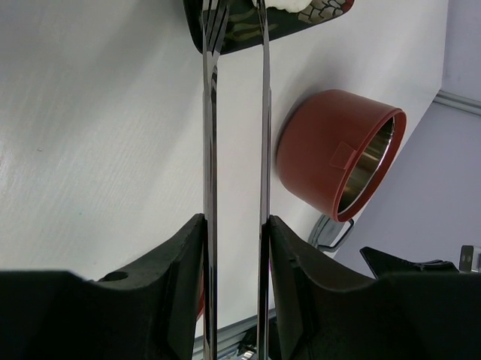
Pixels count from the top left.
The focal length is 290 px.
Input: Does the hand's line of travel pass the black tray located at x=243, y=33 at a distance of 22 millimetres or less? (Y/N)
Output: N
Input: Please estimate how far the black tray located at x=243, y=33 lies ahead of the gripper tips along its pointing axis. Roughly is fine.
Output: 5 inches
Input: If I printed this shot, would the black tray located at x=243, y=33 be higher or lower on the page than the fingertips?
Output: higher
